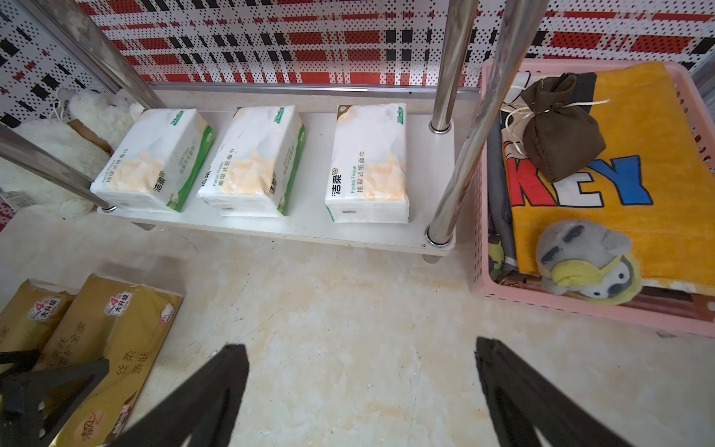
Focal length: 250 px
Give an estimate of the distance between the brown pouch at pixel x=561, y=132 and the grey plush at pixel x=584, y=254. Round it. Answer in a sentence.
The actual distance between the brown pouch at pixel x=561, y=132 and the grey plush at pixel x=584, y=254 is close to 14cm.

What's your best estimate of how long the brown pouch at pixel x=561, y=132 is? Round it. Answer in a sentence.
The true length of the brown pouch at pixel x=561, y=132, not its pixel size, is 11cm.

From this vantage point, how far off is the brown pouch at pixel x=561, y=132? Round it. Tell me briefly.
The depth of the brown pouch at pixel x=561, y=132 is 28cm.

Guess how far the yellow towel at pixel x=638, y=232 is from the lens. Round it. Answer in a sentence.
The estimated depth of the yellow towel at pixel x=638, y=232 from the camera is 26cm.

